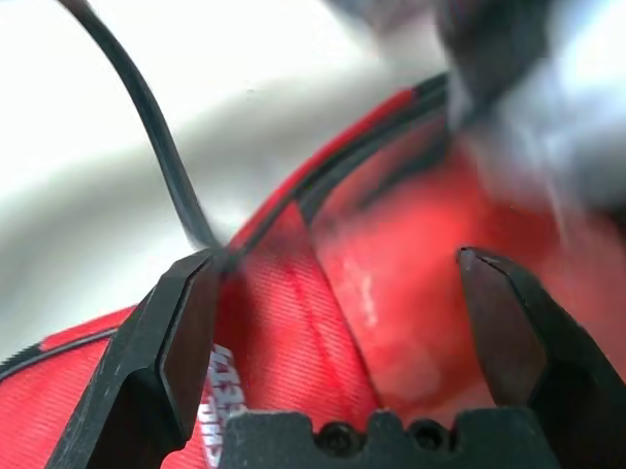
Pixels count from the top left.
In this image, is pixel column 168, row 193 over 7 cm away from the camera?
Yes.
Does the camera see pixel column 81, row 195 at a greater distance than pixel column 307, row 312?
Yes.
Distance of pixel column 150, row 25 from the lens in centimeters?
16.5 cm from the camera.
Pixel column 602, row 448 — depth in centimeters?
Around 6.8 cm.
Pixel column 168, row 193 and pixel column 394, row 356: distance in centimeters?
Just about 9.6 cm.
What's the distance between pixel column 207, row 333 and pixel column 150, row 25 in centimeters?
13.3 cm
